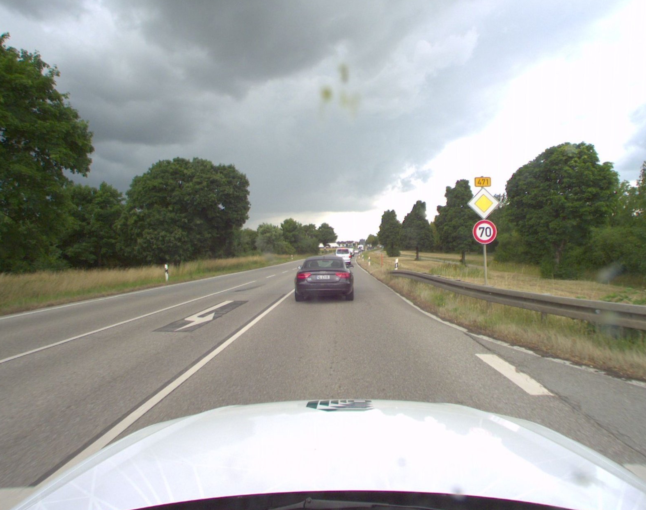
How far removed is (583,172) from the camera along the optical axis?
2627cm

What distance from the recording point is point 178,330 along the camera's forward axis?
26.5 ft

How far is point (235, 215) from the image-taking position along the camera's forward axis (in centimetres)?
3578

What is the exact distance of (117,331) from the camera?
8.21 metres

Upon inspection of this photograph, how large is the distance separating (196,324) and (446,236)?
42.4 meters

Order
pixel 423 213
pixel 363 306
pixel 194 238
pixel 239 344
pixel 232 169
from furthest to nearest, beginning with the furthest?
1. pixel 423 213
2. pixel 232 169
3. pixel 194 238
4. pixel 363 306
5. pixel 239 344

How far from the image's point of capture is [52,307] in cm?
1198

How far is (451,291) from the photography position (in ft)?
37.1

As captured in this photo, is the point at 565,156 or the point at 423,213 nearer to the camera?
the point at 565,156

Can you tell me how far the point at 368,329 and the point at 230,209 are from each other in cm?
3012

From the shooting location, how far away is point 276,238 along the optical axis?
76.6 metres

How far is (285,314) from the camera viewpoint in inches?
388

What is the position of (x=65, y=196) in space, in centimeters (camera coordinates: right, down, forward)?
(-1107, -248, 1738)

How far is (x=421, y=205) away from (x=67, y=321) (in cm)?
6354

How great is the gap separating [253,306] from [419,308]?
4.62 m

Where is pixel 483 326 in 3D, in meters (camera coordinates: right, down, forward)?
(2.95, 1.31, 7.28)

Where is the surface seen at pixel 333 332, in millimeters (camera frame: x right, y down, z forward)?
(186, 1437, 7450)

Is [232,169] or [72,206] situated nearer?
[72,206]

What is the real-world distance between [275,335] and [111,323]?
412 cm

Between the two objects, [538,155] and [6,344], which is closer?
[6,344]

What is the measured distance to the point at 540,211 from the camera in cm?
2856

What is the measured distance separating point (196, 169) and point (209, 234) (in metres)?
5.86

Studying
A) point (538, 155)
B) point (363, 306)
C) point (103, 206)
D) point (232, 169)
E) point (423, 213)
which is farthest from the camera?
point (423, 213)
